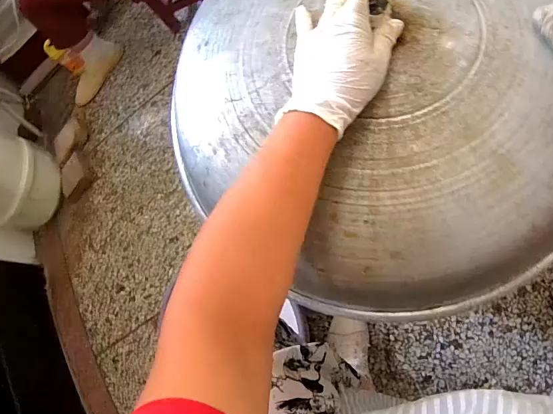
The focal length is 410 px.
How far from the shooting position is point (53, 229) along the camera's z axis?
1.280 metres

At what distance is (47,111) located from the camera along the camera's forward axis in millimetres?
1507

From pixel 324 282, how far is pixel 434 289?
10.1 cm

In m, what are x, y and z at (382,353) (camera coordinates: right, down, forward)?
(0.215, 0.315, 0.816)

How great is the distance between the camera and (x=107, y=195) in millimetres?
1214

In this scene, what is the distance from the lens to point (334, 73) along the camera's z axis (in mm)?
323

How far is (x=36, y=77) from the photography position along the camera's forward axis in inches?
61.31

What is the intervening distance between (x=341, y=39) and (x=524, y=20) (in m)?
0.185

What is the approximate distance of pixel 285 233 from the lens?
0.282 metres

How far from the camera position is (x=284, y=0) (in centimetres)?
41.1

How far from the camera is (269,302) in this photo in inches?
10.77

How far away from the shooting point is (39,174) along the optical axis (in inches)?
45.90

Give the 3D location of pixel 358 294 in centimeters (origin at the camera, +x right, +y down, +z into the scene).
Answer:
(7.3, 8.0, 36.2)

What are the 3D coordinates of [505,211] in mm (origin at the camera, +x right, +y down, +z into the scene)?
(186, 3, 300)
